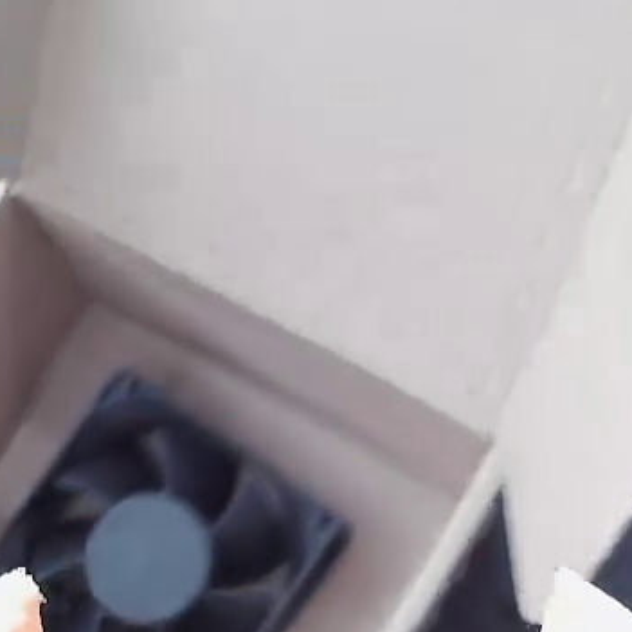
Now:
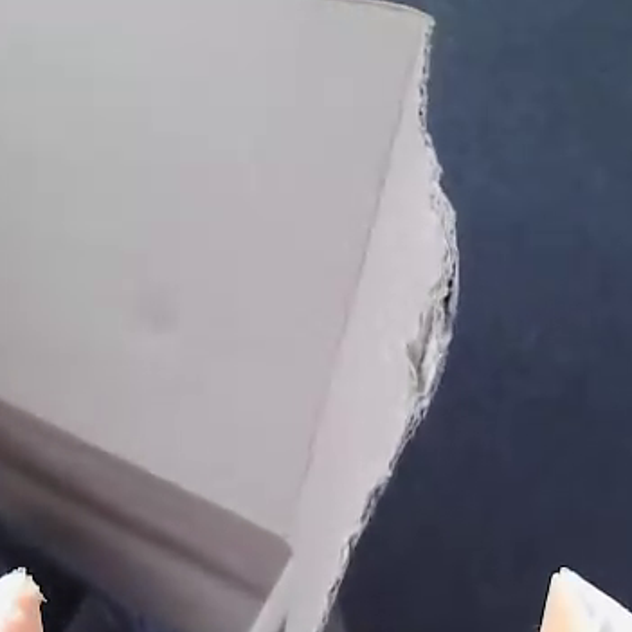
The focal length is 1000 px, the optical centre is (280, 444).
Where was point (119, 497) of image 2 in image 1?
[291, 375]
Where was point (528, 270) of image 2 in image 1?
out of view
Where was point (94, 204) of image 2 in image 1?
[311, 96]
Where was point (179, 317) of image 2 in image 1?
[396, 215]
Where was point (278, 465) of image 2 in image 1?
[484, 364]
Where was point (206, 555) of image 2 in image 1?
[371, 434]
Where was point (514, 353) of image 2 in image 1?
out of view
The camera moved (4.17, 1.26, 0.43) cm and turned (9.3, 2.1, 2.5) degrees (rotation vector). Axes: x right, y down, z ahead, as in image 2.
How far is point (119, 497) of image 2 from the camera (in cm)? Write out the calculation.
In image 1: (291, 375)
Lens distortion: small
Without the rotation = (291, 375) rotated by (-9.3, -2.1, -2.5) degrees = (255, 538)
Disparity in x = 255 - 119 = 136 px
Pixels from centre = 255 - 280 = -25 px
Depth = (focal length * move right - pixels from centre * move ahead) / disparity = (1000 * 4.17 - (-25) * 0.43) / 136 = (4170 - (-10.75)) / 136 = 4180.75 / 136 = 30.7 cm
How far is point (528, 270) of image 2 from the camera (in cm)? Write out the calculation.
In image 1: out of view, so can't triangulate
Depth: about 36.8 cm
